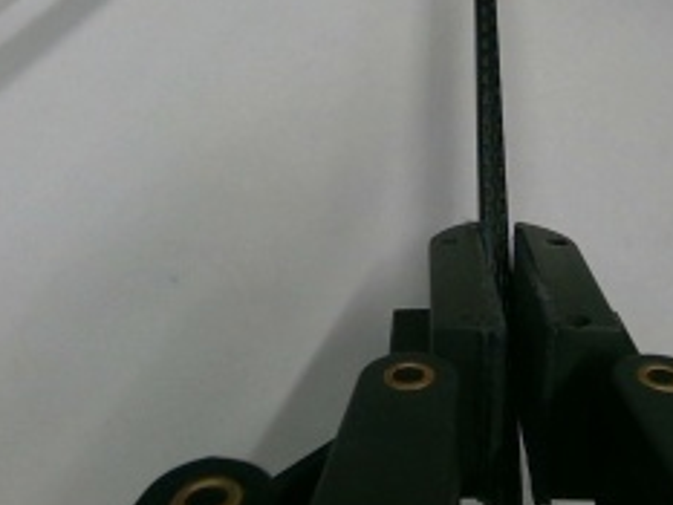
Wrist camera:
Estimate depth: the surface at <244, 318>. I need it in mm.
123 millimetres.

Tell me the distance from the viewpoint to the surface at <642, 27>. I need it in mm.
158 millimetres.

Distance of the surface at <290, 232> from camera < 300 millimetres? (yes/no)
Yes.

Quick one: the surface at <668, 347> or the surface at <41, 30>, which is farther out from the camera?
The surface at <41, 30>.

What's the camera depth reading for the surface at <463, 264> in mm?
90 millimetres.

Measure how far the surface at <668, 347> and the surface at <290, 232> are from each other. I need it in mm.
81 millimetres.

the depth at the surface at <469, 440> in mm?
75 millimetres.

